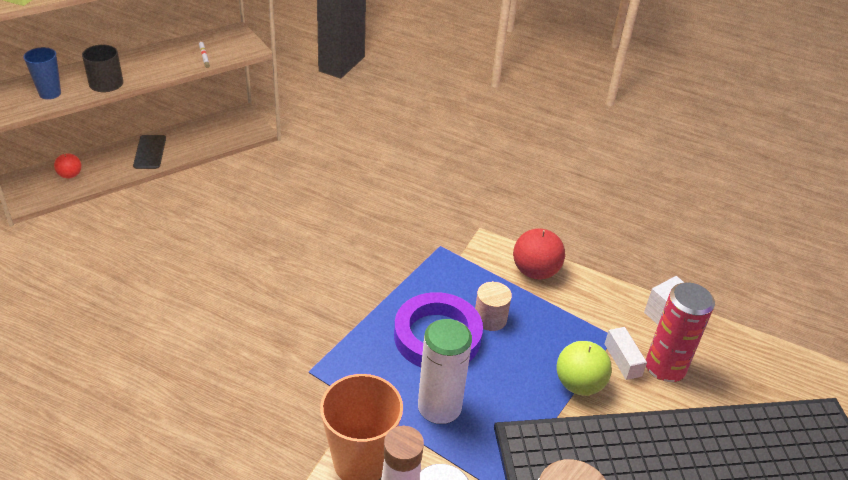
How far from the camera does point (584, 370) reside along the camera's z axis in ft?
3.429

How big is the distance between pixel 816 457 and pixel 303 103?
2.046m

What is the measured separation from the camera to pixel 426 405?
1.022 metres

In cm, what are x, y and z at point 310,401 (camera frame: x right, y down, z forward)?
(-24.9, 35.4, 192.3)

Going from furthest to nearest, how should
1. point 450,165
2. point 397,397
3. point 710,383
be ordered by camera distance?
point 450,165, point 710,383, point 397,397

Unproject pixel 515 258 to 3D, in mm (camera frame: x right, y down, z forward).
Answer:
(126, 26, 1214)

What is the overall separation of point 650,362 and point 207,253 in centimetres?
141.5

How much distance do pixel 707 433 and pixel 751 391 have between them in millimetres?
116

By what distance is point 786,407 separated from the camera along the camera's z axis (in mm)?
1069

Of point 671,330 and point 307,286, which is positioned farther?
point 307,286

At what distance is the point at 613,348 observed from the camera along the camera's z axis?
1.124 metres

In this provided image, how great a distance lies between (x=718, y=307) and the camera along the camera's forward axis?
7.263ft

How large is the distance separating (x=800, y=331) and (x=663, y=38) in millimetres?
1418

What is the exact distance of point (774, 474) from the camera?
0.998m

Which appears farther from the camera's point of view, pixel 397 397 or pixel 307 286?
pixel 307 286

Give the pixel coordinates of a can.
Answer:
[679,331]

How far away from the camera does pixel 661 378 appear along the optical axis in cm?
110.5

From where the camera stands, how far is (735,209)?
2.506m
